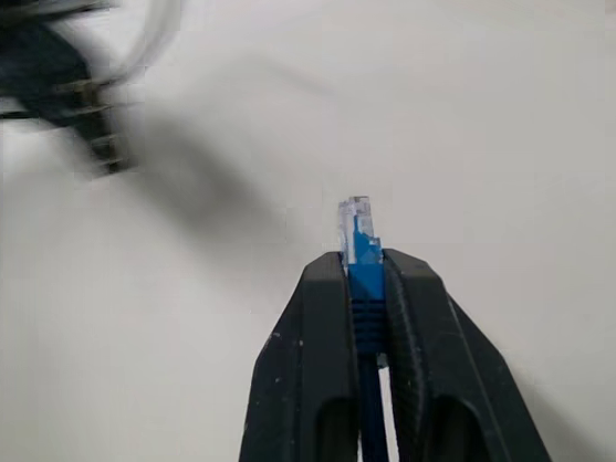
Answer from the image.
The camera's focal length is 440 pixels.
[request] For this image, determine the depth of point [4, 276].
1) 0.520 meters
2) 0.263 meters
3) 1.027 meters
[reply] 2) 0.263 meters
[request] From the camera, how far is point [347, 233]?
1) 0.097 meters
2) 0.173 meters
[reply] 1) 0.097 meters
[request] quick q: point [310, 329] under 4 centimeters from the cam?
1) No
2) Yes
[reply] 1) No
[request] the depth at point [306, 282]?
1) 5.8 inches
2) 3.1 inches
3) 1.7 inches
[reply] 2) 3.1 inches
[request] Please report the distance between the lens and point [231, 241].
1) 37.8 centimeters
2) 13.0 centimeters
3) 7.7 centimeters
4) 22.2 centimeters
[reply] 4) 22.2 centimeters
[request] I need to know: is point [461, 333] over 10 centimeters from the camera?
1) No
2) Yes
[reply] 1) No
